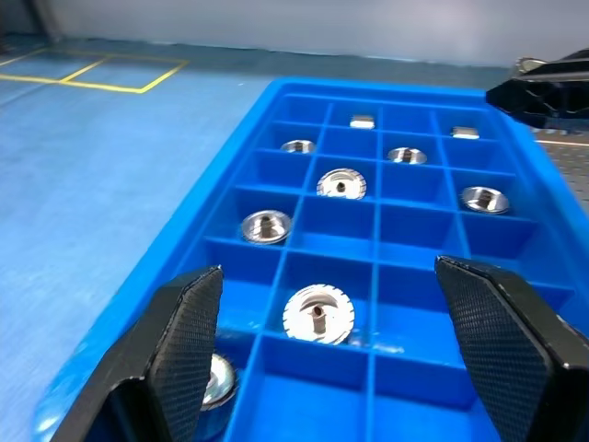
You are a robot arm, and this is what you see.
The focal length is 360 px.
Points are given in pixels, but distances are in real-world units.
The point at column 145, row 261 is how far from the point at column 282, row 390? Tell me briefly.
approx 10.0 centimetres

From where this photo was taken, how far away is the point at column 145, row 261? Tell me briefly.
Somewhere near 19.2 centimetres.

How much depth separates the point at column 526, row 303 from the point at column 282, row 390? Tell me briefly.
Roughly 12.3 centimetres.

